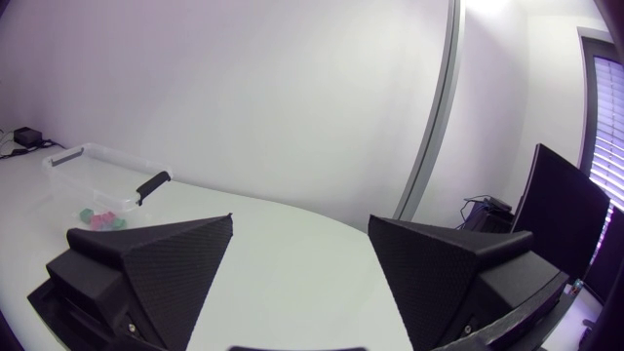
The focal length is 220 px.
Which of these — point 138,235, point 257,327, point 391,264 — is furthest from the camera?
point 257,327

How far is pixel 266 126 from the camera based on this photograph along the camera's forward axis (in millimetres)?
746

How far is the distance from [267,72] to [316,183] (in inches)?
17.56

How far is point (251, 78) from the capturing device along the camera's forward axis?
683 millimetres

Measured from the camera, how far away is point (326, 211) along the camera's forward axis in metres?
0.898

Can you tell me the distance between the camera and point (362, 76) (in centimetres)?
74.9

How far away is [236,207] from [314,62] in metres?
0.552

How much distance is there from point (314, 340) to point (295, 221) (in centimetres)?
43.7

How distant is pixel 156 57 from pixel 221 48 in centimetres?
24.7

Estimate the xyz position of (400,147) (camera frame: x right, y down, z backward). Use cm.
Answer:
(40.9, -7.0, -87.3)

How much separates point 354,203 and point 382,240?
0.854 m

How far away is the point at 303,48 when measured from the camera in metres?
0.680

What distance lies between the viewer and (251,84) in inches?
27.15

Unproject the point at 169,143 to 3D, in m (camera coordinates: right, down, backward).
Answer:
(-0.483, -0.074, -0.694)

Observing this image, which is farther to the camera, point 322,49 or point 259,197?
point 259,197

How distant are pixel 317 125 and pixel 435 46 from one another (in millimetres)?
659

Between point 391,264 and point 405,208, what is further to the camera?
point 405,208

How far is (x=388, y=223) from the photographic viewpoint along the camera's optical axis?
8.4 cm

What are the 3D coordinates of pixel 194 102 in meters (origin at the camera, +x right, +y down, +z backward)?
(-0.369, -0.209, -0.670)

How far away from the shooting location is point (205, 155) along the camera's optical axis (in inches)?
28.94

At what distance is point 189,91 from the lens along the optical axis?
0.653 metres

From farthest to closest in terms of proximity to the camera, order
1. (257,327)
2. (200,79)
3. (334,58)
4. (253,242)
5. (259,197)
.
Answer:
(259,197), (334,58), (200,79), (253,242), (257,327)

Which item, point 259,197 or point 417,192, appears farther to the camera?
point 259,197
